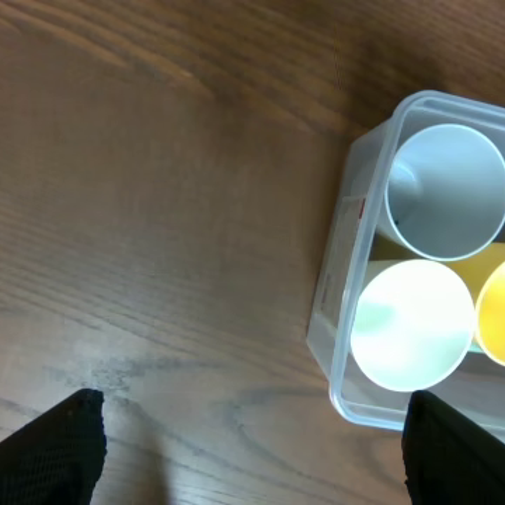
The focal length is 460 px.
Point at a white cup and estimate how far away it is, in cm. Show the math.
Location: (417, 320)
Edge pixels: (399, 390), (429, 261)
Span in the image = √((429 − 399)² + (390 − 261)²) = 132 px
Real span ≈ 7.6 cm
Depth = focal length × real span / span in the image = 460 × 7.6 / 132 = 26.5 cm
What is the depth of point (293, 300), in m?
0.343
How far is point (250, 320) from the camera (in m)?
0.339
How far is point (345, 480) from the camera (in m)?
0.365
